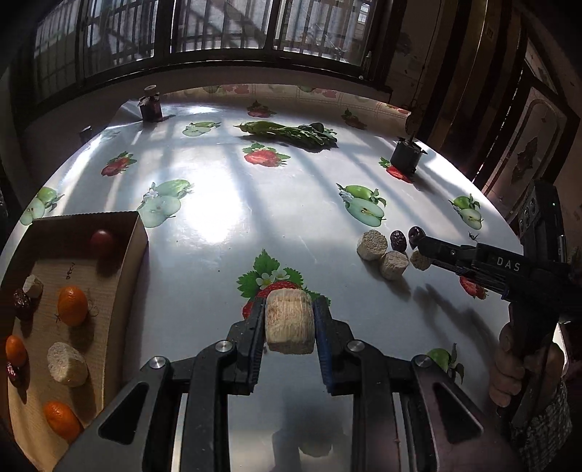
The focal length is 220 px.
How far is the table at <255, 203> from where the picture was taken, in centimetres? 26.0
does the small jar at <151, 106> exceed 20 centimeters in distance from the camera Yep.
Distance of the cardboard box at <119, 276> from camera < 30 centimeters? Yep.
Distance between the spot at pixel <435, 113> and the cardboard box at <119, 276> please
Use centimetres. 158.3
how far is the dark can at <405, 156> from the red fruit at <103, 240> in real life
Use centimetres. 49.6
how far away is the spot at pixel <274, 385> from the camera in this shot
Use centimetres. 13.8
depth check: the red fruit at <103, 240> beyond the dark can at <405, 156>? Nope.
